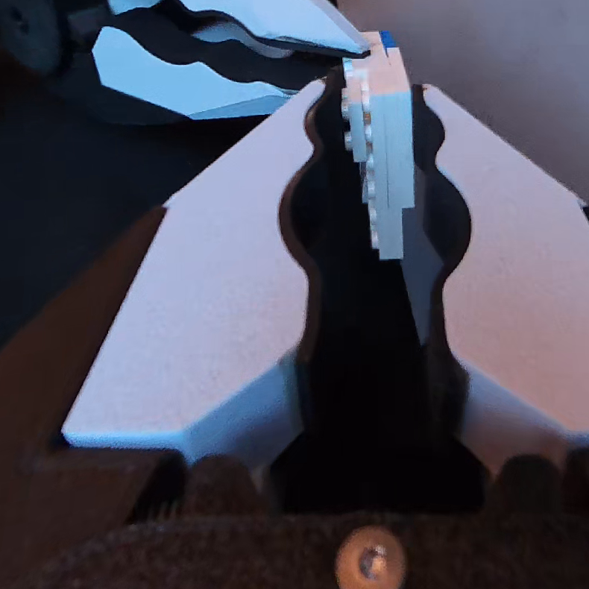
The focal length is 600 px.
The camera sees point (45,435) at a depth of 7.3 centimetres.
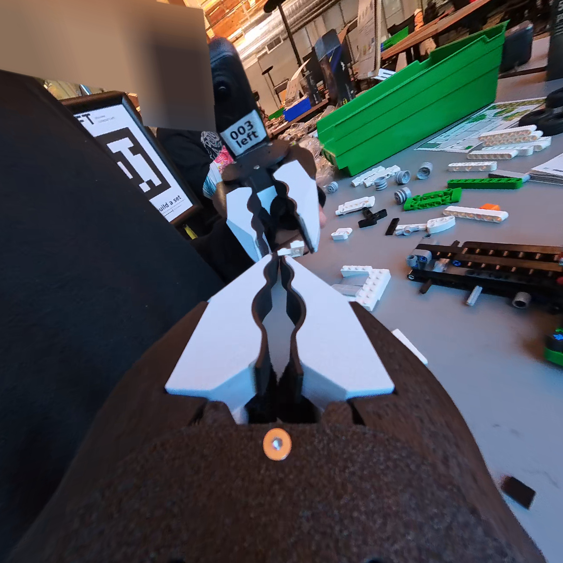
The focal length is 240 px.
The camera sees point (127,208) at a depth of 23.8 centimetres.
